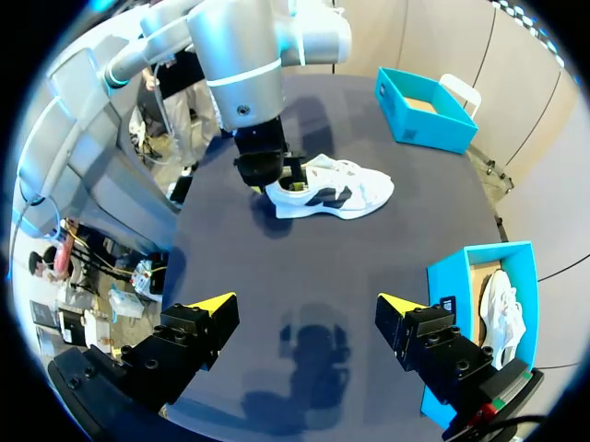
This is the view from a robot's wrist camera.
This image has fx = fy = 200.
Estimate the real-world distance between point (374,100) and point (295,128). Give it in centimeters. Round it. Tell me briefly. The distance from point (374,100) to point (295,128) is 39 centimeters.
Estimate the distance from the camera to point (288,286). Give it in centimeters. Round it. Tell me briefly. The scene depth at point (288,286) is 38 centimeters.
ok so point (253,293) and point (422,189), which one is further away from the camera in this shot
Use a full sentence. Comparing point (422,189) and point (253,293), the more distant object is point (422,189).
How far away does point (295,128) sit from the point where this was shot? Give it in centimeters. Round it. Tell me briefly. Along the camera's viewing axis, point (295,128) is 59 centimeters out.
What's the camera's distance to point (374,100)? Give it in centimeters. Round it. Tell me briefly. Point (374,100) has a depth from the camera of 66 centimeters.
